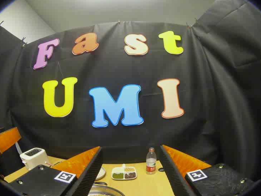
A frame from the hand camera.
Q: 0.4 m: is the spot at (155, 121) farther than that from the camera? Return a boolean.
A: true
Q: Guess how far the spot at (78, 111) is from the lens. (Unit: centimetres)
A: 75.6 cm
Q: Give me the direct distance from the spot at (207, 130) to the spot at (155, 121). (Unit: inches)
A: 17.8 in
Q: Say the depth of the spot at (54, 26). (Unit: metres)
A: 1.638 m
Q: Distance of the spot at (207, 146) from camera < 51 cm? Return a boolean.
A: false
